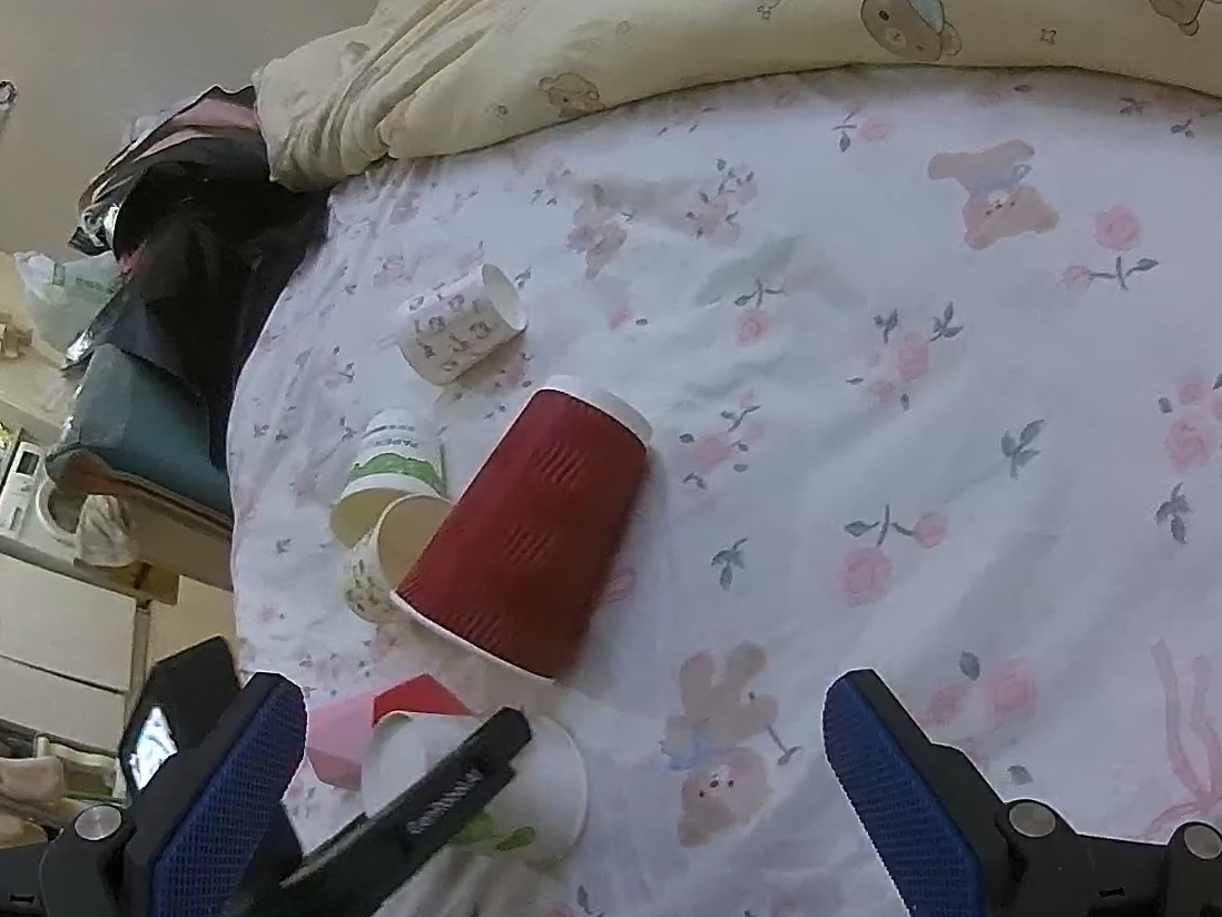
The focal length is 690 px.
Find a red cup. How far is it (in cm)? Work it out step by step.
Pixel: (513, 571)
Edges: (469, 647), (630, 406)
Apparent size = √((630 − 469)² + (647 − 406)²) = 290 px
Actual size ≈ 12.9 cm
Distance from the camera = focal length × actual size / apparent size = 690 × 12.9 / 290 = 30.7 cm
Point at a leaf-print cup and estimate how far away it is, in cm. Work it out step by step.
Pixel: (452, 324)
Edges: (438, 288), (484, 358)
Apparent size = √((484 − 438)² + (358 − 288)²) = 84 px
Actual size ≈ 5.7 cm
Distance from the camera = focal length × actual size / apparent size = 690 × 5.7 / 84 = 46.8 cm
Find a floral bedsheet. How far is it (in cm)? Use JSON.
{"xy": [1051, 400], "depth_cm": 20.1}
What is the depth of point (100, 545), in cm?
90.1
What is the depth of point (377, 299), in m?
0.633
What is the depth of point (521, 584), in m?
0.288
